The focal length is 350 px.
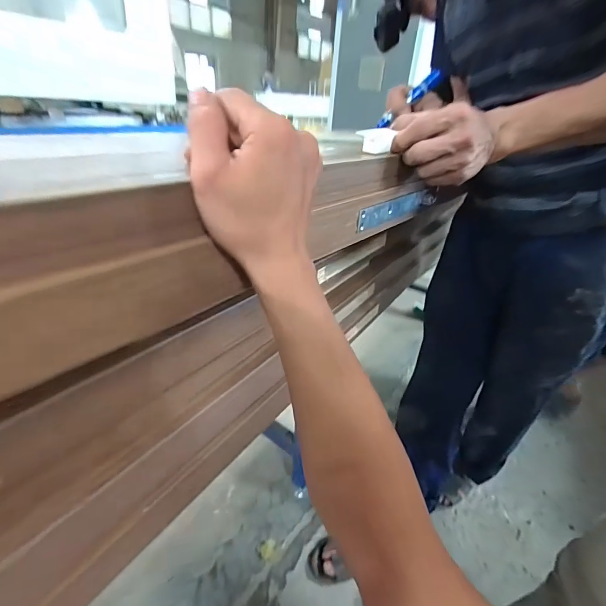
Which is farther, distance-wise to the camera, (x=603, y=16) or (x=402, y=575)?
(x=603, y=16)

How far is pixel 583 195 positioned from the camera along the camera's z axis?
517 mm

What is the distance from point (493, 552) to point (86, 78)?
2.704 meters

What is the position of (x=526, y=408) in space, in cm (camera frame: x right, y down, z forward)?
(45.9, 21.6, 72.3)

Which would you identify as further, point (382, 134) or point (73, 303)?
point (382, 134)

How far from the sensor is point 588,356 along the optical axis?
64.0 cm

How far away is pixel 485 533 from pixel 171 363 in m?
1.044

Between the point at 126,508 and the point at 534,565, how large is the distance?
3.459ft

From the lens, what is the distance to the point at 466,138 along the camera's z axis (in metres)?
0.385

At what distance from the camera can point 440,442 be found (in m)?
0.855

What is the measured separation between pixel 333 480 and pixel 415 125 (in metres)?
0.377

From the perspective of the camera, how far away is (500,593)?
2.757 ft

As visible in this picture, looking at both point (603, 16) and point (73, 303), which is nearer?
point (73, 303)

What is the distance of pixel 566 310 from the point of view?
1.931 ft

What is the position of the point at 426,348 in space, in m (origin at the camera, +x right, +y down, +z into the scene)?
(0.287, 0.105, 0.819)

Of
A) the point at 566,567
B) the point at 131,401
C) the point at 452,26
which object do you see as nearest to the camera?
the point at 131,401

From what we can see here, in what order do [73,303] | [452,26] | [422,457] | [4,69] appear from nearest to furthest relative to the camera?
[73,303], [452,26], [422,457], [4,69]

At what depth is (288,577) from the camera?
858 mm

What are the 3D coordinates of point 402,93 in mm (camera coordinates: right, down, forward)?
(148, -312, 526)

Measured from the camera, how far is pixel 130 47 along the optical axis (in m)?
1.933

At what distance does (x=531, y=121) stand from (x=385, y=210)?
208 millimetres

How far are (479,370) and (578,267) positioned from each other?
0.285 metres

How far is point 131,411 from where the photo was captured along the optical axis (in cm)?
32.6
